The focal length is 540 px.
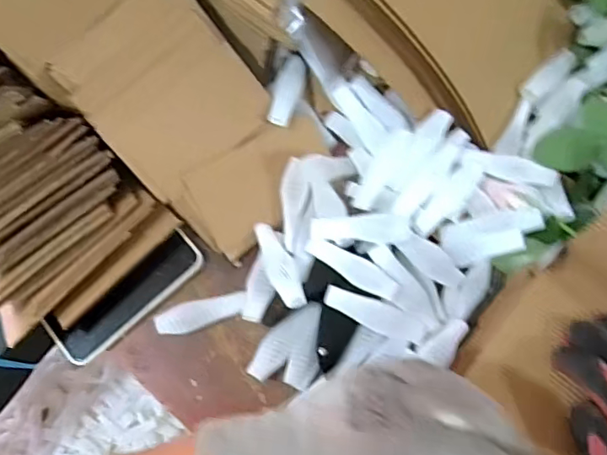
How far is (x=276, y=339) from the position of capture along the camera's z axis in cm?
48.1

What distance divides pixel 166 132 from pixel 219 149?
0.050 meters

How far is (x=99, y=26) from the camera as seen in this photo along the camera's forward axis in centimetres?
49.8

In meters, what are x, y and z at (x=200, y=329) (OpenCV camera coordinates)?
(-0.095, 0.093, 0.492)

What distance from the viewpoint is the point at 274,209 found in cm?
52.1

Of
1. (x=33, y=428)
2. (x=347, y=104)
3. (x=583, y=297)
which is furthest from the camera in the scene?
(x=33, y=428)

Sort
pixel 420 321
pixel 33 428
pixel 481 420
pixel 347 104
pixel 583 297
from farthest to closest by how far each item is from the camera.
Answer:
pixel 33 428 → pixel 347 104 → pixel 420 321 → pixel 583 297 → pixel 481 420

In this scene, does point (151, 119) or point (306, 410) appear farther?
point (151, 119)

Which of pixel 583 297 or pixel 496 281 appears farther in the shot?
pixel 496 281

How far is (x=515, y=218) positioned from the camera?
1.596ft

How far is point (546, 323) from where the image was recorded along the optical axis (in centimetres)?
37.8

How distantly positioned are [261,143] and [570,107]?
300 mm

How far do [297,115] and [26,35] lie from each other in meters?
0.253

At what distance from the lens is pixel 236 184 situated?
0.511 meters

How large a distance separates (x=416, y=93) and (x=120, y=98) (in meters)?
0.273

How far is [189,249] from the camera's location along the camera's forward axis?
51.4 cm

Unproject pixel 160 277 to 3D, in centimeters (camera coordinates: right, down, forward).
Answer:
(-14.0, 4.9, 52.5)

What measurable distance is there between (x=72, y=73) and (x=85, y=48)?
0.086 ft

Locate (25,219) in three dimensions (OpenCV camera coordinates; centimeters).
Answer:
(-24.6, -0.7, 47.3)

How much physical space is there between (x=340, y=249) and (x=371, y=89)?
16.7 cm

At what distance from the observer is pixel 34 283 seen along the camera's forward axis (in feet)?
1.545

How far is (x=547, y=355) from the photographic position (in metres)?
0.373

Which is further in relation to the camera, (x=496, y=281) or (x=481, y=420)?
(x=496, y=281)
